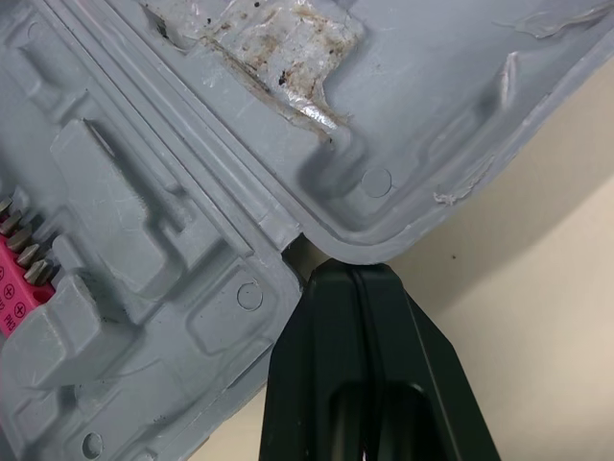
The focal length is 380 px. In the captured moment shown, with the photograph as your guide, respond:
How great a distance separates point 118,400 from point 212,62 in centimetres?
10.3

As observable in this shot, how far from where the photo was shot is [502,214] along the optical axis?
0.300 feet

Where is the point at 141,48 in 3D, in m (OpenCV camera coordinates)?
(-0.054, -0.058, 0.120)

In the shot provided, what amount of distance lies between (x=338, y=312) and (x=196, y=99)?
77 mm

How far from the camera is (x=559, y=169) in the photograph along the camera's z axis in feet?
0.29

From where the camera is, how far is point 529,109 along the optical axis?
0.08 m

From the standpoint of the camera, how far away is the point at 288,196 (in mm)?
96

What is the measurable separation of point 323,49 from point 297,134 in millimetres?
29

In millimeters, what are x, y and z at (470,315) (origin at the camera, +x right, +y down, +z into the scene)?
(39, 21, 91)

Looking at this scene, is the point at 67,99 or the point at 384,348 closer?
the point at 384,348

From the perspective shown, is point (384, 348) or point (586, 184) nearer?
point (384, 348)

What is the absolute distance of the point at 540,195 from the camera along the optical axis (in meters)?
0.09

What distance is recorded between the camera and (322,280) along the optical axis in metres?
0.08

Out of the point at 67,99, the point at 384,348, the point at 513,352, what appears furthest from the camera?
the point at 67,99

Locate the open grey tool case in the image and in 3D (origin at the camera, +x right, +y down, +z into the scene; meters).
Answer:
(174,183), at (-0.038, -0.013, 0.105)

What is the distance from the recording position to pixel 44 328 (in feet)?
0.36

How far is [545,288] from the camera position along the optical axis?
0.09 m

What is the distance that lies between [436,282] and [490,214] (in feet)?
0.07
